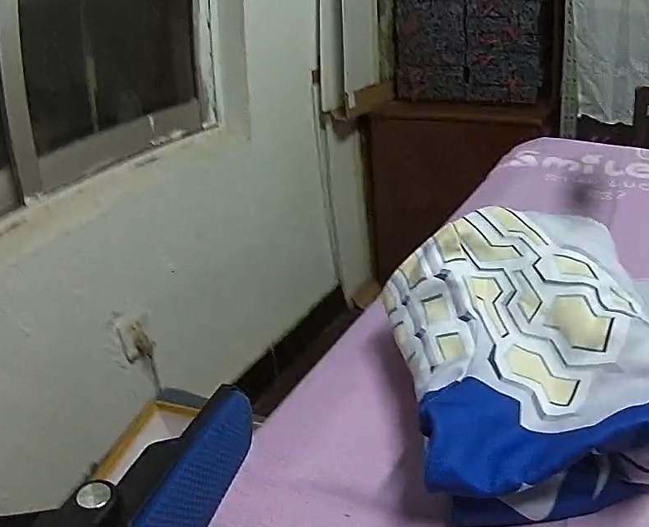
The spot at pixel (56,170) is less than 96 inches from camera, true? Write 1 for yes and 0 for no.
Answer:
1
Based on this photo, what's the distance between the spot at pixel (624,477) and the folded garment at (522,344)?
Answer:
4.0 inches
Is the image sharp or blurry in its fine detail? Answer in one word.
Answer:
Blurry
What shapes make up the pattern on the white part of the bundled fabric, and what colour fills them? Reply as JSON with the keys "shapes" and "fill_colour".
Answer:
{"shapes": "angular, hexagon-like outlines", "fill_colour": "pale yellow"}
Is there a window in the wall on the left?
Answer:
Yes, there is a window at the upper left.
